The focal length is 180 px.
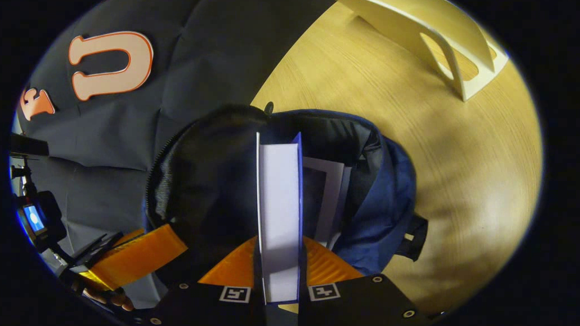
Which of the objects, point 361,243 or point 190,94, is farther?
point 190,94

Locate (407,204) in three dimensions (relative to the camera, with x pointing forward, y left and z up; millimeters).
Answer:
(167, -133, -52)

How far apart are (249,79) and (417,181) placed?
538 mm

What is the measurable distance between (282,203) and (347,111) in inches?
8.98

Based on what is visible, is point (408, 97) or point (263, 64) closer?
point (408, 97)

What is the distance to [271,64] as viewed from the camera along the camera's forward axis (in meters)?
0.484

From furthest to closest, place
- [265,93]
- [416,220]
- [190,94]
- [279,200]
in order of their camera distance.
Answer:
[265,93]
[190,94]
[416,220]
[279,200]

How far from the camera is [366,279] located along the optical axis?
0.067m

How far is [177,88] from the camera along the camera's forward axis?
41.0 cm

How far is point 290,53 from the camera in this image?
1.435ft

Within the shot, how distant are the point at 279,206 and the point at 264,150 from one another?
0.048m

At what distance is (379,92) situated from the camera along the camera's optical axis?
23.3 cm

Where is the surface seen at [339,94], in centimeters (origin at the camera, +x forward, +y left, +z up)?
(29.7, -9.2, 13.9)

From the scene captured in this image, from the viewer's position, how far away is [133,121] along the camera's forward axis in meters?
0.429

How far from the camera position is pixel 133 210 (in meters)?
0.606

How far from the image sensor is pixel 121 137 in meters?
0.431

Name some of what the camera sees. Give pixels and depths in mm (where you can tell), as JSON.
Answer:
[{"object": "schoolbag", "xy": [383, 203], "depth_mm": 181}, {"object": "bookshelf", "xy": [412, 19]}, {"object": "blue cover", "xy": [279, 203], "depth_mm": 128}, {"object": "table", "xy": [451, 152]}]
